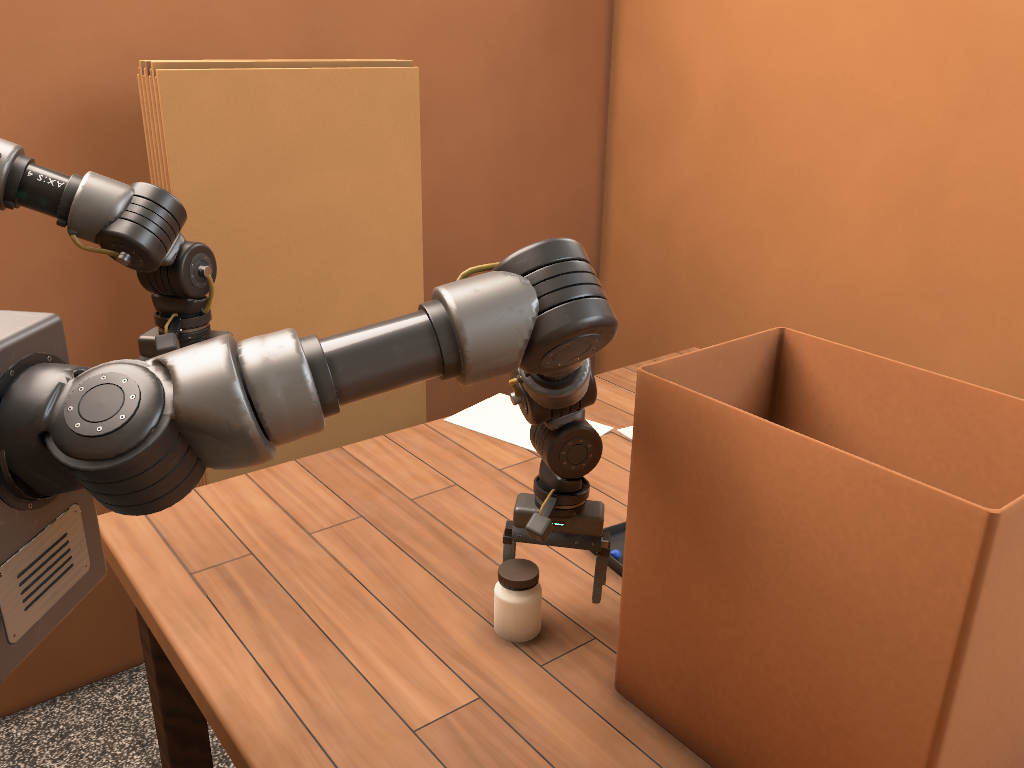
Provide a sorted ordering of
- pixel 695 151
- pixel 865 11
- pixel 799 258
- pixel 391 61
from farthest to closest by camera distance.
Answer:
pixel 695 151 > pixel 799 258 > pixel 865 11 > pixel 391 61

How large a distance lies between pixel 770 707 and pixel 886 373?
1.183ft

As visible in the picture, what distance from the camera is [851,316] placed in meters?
2.080

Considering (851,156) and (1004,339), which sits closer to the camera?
(1004,339)

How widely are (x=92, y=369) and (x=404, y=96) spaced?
1.226 metres

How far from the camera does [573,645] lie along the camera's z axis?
3.628 ft

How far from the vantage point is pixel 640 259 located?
258.5 centimetres

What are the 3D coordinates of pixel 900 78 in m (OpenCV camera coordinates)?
(0.819, -0.644, 1.869)

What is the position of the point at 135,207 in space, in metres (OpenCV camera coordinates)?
(-0.435, -0.204, 1.024)

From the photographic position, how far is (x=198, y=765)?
1520 millimetres

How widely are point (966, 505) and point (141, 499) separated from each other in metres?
0.632

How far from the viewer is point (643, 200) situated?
2526mm

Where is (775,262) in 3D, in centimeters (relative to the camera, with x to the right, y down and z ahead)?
(65.9, -30.4, 221.6)

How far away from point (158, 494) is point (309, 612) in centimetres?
48.9

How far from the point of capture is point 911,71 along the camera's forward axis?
1847 millimetres

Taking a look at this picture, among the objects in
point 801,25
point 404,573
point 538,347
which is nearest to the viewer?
point 538,347

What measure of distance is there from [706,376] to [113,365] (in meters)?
0.585

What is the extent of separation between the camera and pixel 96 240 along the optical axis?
103.6cm

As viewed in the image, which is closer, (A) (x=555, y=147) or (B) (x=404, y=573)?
(B) (x=404, y=573)

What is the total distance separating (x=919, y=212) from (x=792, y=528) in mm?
1382

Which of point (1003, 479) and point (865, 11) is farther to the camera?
point (865, 11)

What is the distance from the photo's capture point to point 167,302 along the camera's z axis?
1.119 meters

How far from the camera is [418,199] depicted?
1.886 meters
